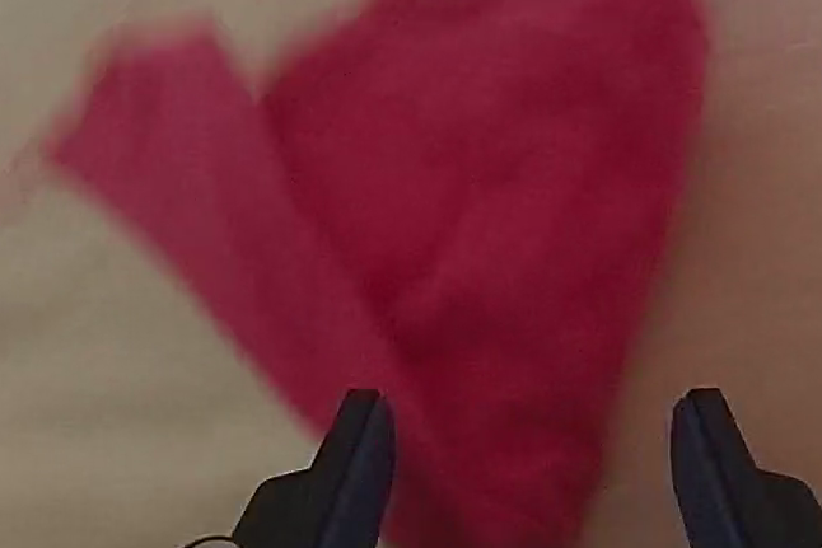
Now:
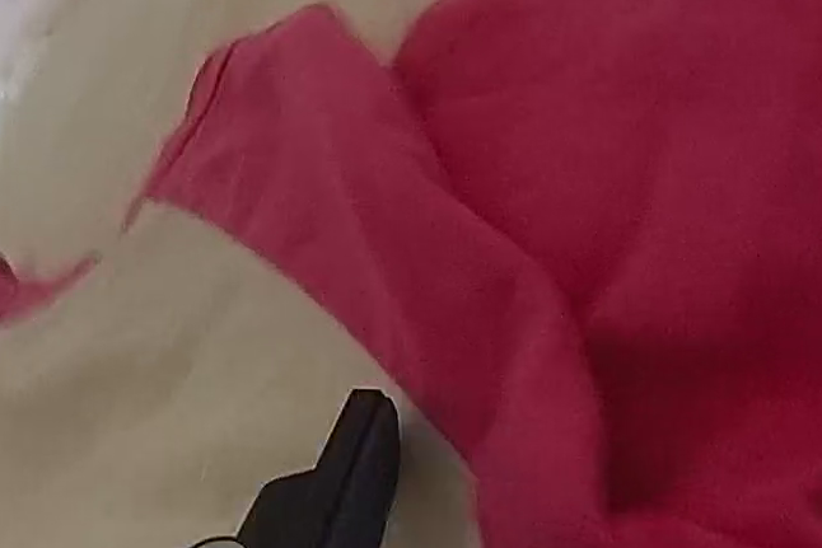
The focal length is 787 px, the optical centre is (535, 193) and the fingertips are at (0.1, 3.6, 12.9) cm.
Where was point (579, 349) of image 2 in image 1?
[390, 354]
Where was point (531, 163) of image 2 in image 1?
[361, 199]
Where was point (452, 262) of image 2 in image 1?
[296, 268]
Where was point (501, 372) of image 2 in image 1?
[331, 364]
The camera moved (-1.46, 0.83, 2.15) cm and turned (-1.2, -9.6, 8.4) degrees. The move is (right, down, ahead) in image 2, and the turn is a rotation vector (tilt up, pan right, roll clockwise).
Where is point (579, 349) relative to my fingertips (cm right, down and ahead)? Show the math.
In image 1: (390, 354)
Lens distortion: too large to triangulate
Estimated depth ≈ 11.2 cm
Right of the camera = (x − centre x) × depth ÷ focal length = (579 − 535) × 11.2 ÷ 787 = 0.6 cm
Down from the camera = (y − centre y) × depth ÷ focal length = (349 − 193) × 11.2 ÷ 787 = 2.2 cm
Offset = (right, down, depth) − fingertips = (0.6, 2.2, 11.2) − (0.1, 3.6, 12.9) = (0.5, -1.4, -1.7) cm
Is that point where the fingertips would close? maybe
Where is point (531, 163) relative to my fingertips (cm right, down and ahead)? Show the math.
In image 1: (361, 199)
Lens distortion: too large to triangulate
Estimated depth ≈ 14.3 cm
Right of the camera = (x − centre x) × depth ÷ focal length = (531 − 535) × 14.3 ÷ 787 = -0.1 cm
Down from the camera = (y − centre y) × depth ÷ focal length = (163 − 193) × 14.3 ÷ 787 = -0.5 cm
Offset = (right, down, depth) − fingertips = (-0.1, -0.5, 14.3) − (0.1, 3.6, 12.9) = (-0.2, -4.1, 1.4) cm
Is that point where the fingertips would close? no
